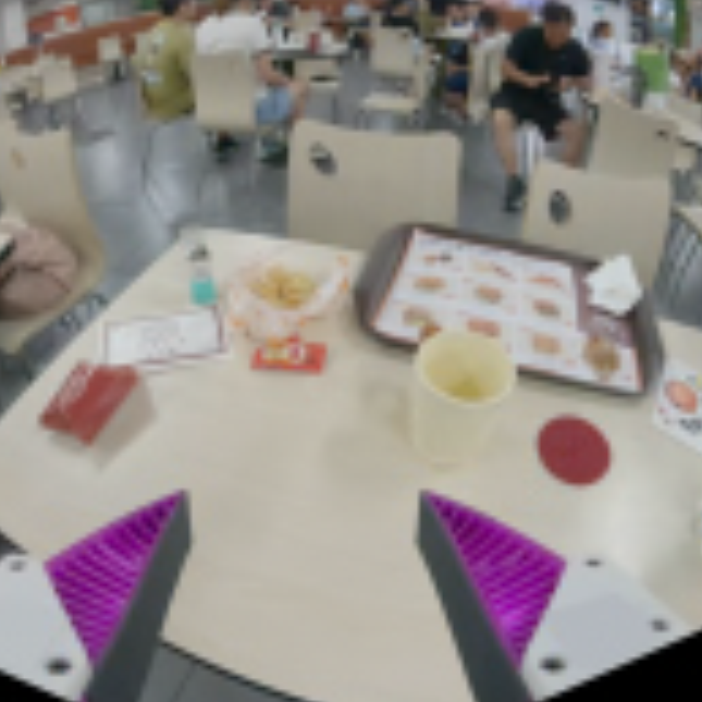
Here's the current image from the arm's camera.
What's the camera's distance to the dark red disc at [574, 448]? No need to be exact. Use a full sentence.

The range from the camera to the dark red disc at [574, 448] is 0.47 m.

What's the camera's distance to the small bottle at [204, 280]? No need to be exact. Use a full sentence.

The range from the camera to the small bottle at [204, 280] is 0.61 m.

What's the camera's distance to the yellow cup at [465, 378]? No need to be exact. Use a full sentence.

The range from the camera to the yellow cup at [465, 378] is 0.47 m.

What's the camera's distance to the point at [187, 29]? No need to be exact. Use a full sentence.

The range from the camera to the point at [187, 29] is 2.08 m.

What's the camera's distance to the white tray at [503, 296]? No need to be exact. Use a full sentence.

The range from the camera to the white tray at [503, 296] is 0.65 m.

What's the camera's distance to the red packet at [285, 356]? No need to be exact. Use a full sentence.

The range from the camera to the red packet at [285, 356] is 0.56 m.

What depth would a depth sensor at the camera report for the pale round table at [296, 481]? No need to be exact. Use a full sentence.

Measured from the camera, the pale round table at [296, 481] is 0.44 m away.

